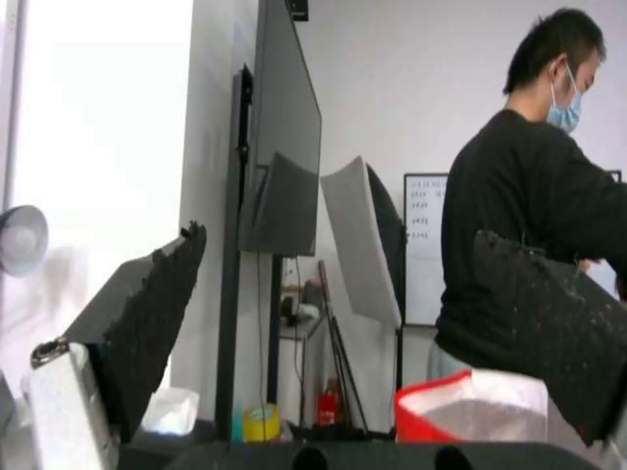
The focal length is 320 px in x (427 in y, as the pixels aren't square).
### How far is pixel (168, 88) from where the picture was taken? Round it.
Looks like 32 inches.

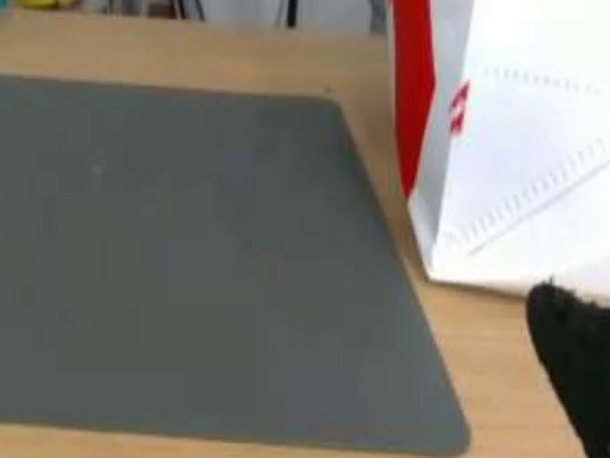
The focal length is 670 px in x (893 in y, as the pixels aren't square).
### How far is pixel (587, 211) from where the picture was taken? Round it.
Looks like 15 inches.

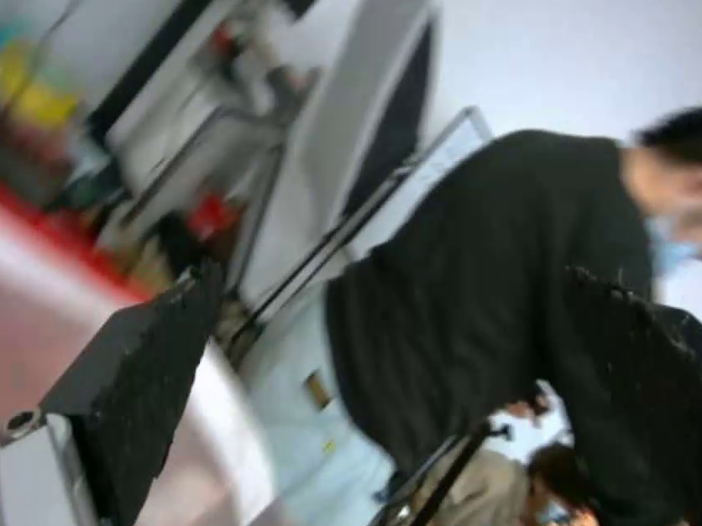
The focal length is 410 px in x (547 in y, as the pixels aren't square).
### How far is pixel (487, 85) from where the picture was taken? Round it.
Looks like 90 inches.

